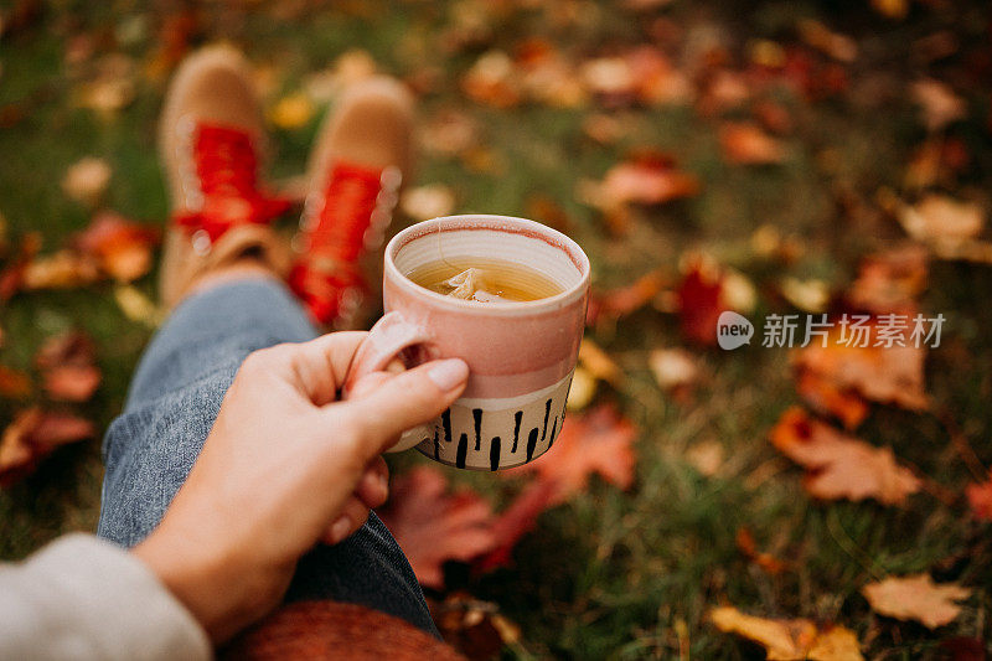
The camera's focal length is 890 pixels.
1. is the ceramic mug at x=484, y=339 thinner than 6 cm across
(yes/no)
no
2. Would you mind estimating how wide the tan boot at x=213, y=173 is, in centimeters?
approx. 11.5 cm
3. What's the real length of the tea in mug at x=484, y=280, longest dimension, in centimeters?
approx. 6.8 cm
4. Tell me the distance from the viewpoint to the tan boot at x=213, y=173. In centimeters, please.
approx. 79.5 cm
